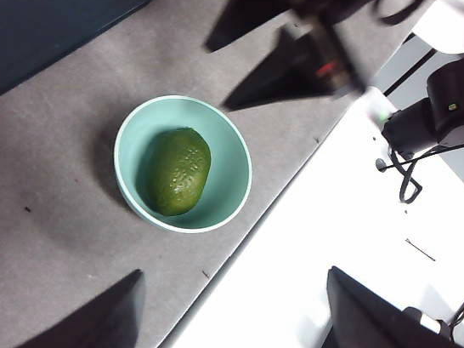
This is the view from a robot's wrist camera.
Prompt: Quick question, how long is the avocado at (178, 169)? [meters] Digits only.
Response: 0.080

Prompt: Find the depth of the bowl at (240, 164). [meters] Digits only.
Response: 0.355

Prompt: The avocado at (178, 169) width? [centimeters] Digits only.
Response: 4.9

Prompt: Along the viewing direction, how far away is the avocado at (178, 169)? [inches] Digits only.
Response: 12.6

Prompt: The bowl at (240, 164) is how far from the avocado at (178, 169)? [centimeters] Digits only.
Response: 6.2

